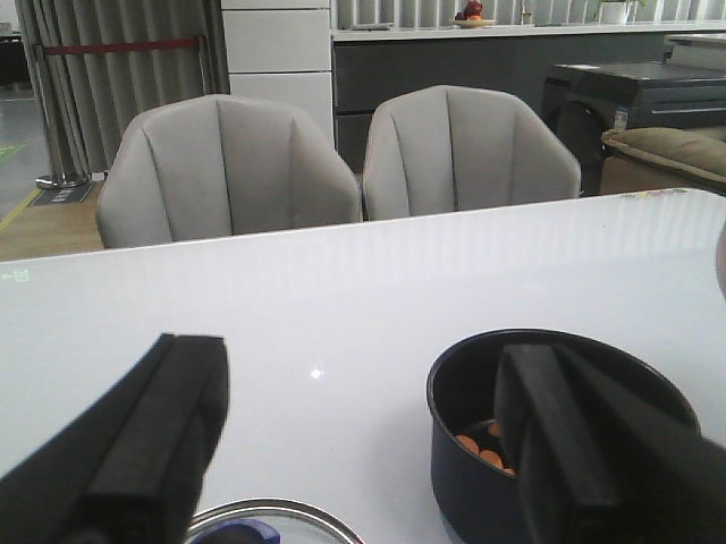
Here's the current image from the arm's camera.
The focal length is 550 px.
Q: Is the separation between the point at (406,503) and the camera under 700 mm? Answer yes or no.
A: yes
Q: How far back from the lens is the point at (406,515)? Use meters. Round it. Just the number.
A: 0.39
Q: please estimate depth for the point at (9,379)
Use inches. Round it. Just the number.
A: 22
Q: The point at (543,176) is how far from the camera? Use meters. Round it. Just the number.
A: 1.21
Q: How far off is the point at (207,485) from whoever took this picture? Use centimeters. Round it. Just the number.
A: 42
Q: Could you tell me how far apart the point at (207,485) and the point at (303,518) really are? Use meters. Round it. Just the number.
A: 0.08
